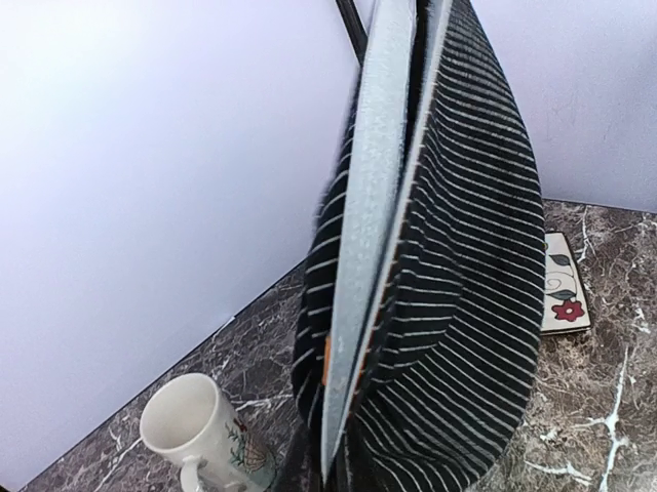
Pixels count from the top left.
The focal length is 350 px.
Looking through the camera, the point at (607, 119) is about 46.1 centimeters away.
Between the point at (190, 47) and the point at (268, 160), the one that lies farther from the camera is the point at (268, 160).
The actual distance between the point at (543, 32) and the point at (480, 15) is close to 12.9 centimeters.
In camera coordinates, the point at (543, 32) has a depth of 46.3 centimeters.
